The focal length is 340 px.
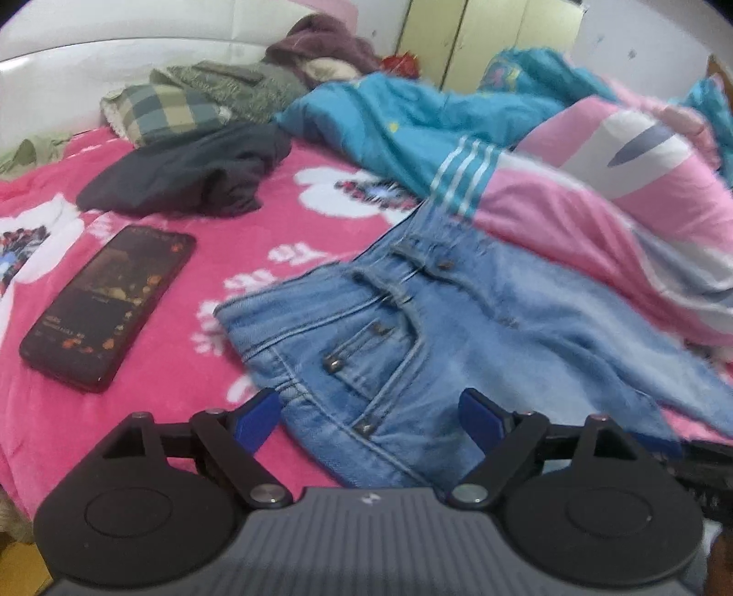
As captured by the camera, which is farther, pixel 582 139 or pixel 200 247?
pixel 582 139

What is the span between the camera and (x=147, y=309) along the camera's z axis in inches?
7.43

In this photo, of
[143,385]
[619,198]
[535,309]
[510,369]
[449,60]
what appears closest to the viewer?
[143,385]

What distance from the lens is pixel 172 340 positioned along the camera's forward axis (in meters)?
0.18

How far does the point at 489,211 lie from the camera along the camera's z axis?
1.511ft

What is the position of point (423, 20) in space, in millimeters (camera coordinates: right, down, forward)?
(328, -1772, 1492)

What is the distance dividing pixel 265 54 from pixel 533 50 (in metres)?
0.74

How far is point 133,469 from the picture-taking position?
5.9cm

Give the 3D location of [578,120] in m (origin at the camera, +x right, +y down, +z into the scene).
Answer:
(0.365, -0.336, 0.445)

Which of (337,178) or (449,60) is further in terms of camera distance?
(449,60)

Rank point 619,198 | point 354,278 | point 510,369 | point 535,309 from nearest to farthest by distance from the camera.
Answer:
point 510,369 → point 354,278 → point 535,309 → point 619,198

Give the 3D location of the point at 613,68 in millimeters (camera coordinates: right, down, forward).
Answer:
(1678, -1687, 1426)

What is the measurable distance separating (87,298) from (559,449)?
265 millimetres

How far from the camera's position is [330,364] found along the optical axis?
183mm

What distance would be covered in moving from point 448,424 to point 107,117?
74.5 cm

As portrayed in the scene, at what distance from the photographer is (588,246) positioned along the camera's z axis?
0.42 metres

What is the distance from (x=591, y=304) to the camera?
35.4 cm

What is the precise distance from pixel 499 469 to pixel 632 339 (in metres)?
0.40

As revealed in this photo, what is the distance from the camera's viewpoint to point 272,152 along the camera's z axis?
392 millimetres

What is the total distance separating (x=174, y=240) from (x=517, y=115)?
27.03 inches

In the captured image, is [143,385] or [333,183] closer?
[143,385]

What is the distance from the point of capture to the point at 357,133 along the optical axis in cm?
52.9

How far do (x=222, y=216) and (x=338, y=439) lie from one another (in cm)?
26.0
